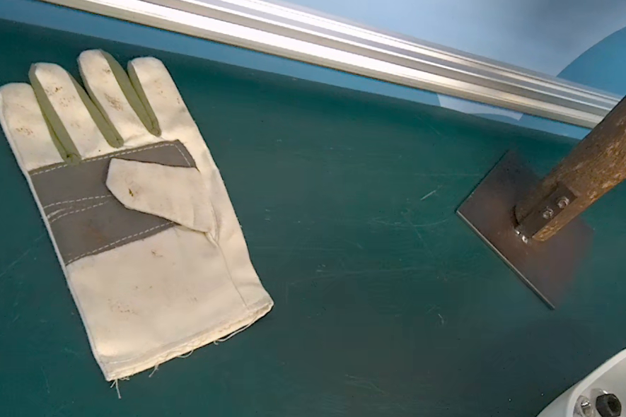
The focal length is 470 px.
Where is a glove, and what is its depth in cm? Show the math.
Location: (110, 149)
Edges: (84, 87), (192, 350)
Span in the image = √((192 − 84)² + (350 − 87)²) = 284 px
Actual span ≈ 22.2 cm
Depth = focal length × actual span / span in the image = 470 × 22.2 / 284 = 36.7 cm
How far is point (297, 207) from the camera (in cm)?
42.0
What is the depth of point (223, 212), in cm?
38.2
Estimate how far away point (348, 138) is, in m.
0.476
